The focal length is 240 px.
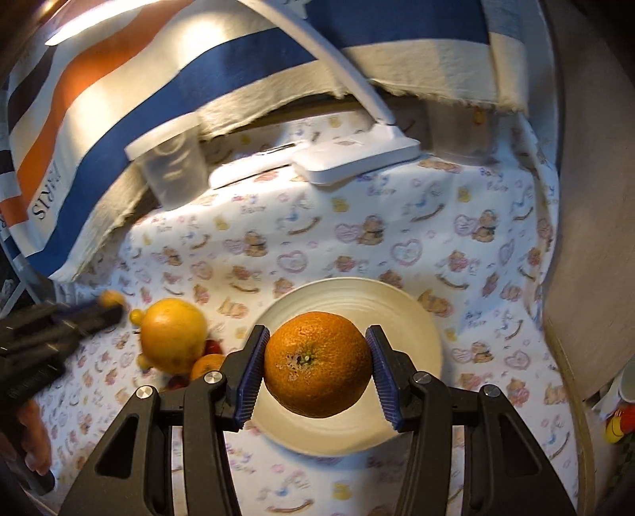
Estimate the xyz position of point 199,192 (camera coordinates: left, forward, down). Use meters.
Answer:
(0.151, 0.273, -0.095)

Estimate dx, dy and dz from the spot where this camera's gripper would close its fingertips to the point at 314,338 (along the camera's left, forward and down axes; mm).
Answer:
(3, -34, -8)

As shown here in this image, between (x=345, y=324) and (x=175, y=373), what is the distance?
21.6cm

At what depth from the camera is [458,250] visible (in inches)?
9.32

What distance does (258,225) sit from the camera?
0.26m

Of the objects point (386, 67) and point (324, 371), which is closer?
point (324, 371)

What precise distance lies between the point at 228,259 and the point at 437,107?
30.1cm

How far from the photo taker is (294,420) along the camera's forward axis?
0.19m

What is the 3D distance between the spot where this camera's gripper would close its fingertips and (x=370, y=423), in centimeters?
11.2

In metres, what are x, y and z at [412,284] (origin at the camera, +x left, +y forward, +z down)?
(-0.112, 0.274, 0.020)

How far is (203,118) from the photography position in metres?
0.24

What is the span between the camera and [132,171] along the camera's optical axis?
0.24 m

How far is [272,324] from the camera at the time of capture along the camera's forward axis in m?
0.27

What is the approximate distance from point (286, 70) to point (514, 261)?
0.37m

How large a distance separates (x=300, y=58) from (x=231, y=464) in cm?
45.2

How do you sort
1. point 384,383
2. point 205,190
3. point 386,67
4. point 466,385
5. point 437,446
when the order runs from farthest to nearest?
point 205,190
point 466,385
point 386,67
point 384,383
point 437,446

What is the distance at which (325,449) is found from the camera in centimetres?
15.0

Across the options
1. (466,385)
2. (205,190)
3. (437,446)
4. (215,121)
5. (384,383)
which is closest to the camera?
(437,446)

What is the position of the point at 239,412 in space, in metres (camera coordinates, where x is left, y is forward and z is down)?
(0.024, 0.064, 0.045)

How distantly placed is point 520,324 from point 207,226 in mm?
408

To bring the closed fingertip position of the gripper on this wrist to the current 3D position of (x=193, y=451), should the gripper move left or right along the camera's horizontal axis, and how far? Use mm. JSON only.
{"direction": "left", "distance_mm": 32}

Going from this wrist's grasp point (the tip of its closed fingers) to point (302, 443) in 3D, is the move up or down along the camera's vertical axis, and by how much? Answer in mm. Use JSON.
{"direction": "down", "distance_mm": 104}

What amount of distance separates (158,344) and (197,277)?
0.460 ft

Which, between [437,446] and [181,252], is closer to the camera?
[437,446]

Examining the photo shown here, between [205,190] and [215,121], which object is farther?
[205,190]

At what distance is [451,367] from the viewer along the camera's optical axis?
21.4 centimetres

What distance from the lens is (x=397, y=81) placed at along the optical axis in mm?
155
